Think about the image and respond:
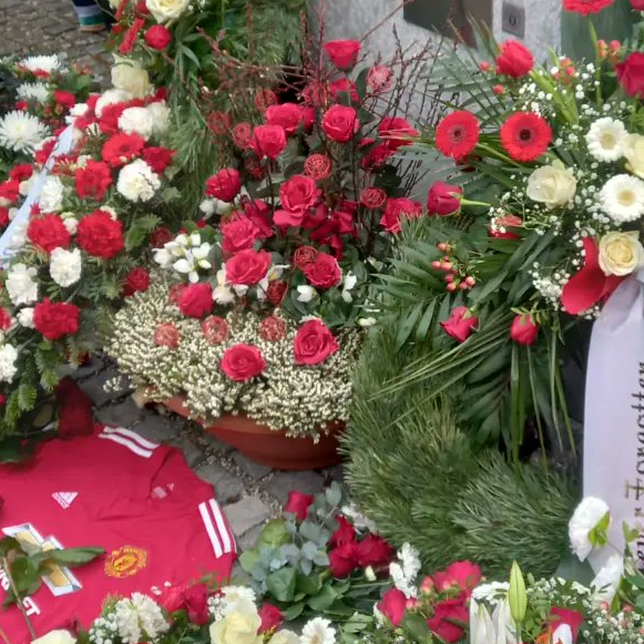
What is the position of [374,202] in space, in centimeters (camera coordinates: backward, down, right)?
(-290, -31, 13)

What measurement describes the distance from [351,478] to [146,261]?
3.10 feet

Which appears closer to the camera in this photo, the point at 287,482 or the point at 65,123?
the point at 287,482

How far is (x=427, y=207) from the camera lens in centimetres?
271

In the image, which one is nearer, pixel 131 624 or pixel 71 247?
pixel 131 624

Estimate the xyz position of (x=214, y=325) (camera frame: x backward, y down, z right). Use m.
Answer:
(-2.82, 0.01, -0.26)

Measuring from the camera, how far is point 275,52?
3.33 m

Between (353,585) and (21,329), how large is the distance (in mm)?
1124

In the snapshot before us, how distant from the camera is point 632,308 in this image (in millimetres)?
2170

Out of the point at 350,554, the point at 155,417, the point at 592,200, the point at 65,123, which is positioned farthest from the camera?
the point at 65,123

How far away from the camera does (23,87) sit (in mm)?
4092

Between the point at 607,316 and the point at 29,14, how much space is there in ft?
15.1

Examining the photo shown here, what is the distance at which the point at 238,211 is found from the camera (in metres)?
3.06

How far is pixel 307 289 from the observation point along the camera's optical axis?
2833 millimetres

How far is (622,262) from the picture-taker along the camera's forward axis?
208cm

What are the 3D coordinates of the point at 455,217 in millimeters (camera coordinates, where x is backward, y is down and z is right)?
(-2591, -242, 309)

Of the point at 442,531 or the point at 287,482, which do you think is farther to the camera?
the point at 287,482

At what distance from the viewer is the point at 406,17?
3.25 metres

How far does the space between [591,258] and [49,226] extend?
1.49 metres

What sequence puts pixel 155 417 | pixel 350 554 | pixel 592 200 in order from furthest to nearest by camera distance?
pixel 155 417, pixel 350 554, pixel 592 200

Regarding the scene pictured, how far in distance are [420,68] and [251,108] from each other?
18.9 inches

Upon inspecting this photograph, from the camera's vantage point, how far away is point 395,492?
8.33ft

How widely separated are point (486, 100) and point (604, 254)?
2.15 feet
